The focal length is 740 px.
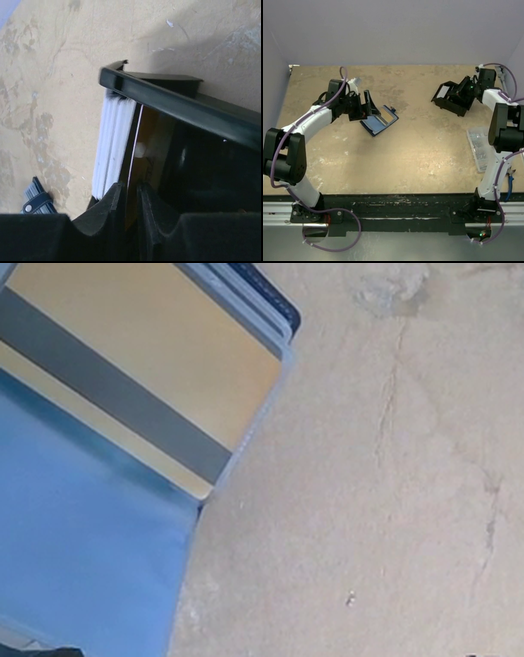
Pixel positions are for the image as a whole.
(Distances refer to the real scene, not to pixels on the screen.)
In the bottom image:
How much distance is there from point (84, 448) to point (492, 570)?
22.9 centimetres

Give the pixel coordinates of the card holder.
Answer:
[18,508]

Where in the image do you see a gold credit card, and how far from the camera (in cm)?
(129, 363), 22.5 cm

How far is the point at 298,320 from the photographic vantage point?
10.99 inches

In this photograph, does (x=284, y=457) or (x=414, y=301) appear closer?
(x=284, y=457)

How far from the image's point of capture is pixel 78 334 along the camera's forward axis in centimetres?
21.5

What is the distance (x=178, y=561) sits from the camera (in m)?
0.251

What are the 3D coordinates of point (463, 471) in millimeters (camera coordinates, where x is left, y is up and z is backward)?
(-96, -6, -347)

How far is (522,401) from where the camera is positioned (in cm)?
37.0

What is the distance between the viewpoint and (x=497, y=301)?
35.2cm

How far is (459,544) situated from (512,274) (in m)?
0.132

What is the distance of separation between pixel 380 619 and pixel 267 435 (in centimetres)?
10.4

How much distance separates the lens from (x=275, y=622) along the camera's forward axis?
28.5cm

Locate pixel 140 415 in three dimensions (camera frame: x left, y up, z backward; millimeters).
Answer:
(36, 13, -228)

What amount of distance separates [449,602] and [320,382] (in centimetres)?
13.2

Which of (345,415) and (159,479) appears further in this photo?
(345,415)

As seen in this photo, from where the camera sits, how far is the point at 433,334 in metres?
0.328

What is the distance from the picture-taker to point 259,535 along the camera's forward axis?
279 mm

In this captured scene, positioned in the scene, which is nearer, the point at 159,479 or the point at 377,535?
the point at 159,479
